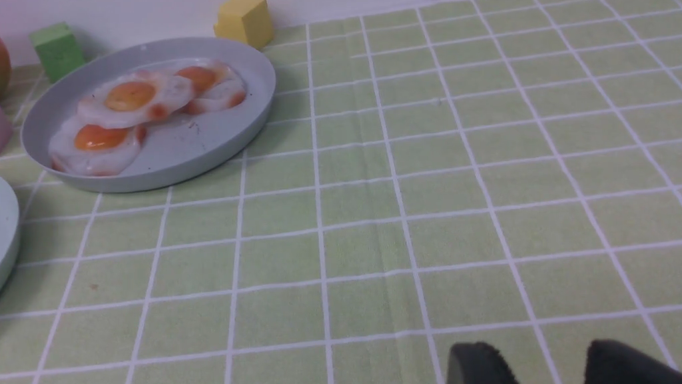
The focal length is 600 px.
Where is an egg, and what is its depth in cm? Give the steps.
Position in the image: (130, 97)
Edges: (77, 110), (192, 87)
Size in pixels = √((192 − 77)² + (110 − 87)²) = 117 px
True size ≈ 8.6 cm
Depth = focal length × true size / size in pixels = 600 × 8.6 / 117 = 44.1 cm
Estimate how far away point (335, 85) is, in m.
0.463
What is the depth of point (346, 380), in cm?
27.3
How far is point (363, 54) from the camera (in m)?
0.489
